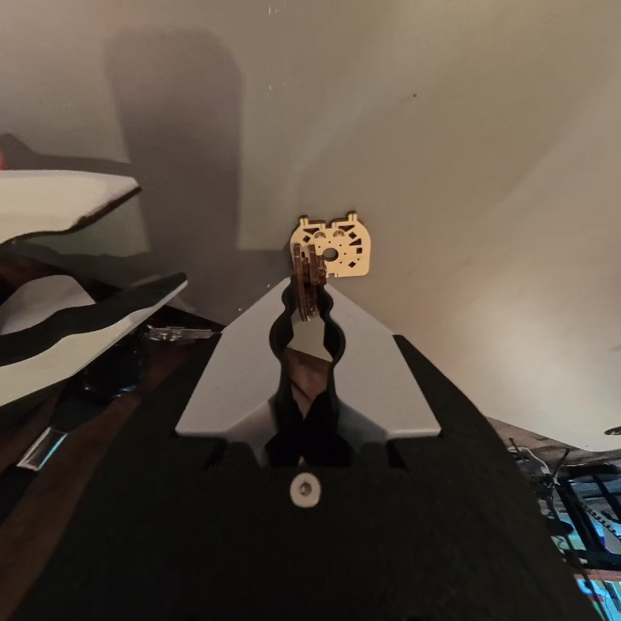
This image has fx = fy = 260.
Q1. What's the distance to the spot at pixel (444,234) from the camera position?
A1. 14.3 cm

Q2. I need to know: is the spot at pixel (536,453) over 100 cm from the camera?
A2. yes

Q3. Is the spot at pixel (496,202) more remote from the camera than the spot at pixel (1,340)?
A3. yes

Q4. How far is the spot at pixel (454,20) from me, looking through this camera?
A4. 8.6 cm

